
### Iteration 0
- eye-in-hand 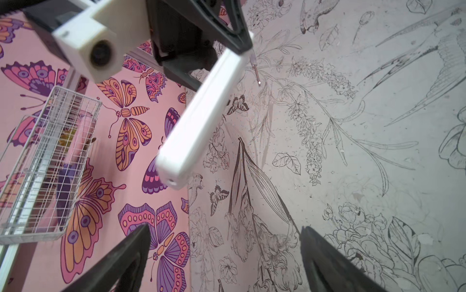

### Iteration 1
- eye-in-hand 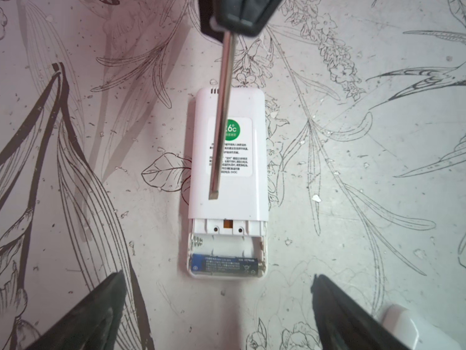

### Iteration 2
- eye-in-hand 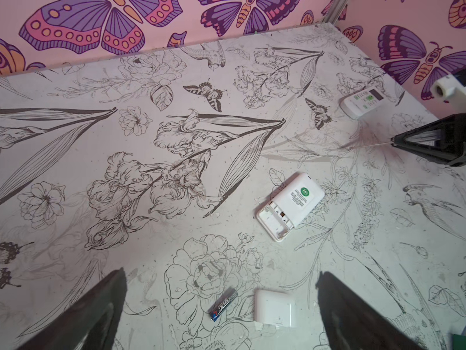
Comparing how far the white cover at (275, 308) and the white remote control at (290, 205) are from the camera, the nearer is the white cover.
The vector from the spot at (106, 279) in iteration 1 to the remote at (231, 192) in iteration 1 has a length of 8 cm.
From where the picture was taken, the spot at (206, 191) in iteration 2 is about 32 cm away.
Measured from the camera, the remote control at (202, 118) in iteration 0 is 9 cm away.
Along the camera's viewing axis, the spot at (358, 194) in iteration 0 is 25 cm out.
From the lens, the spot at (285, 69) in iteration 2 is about 53 cm away.
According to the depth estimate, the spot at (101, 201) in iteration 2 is 27 cm from the camera.
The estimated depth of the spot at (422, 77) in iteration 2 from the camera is 63 cm.
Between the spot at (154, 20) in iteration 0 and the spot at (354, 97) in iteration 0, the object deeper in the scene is the spot at (354, 97) in iteration 0.
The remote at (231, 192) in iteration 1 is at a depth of 14 cm.
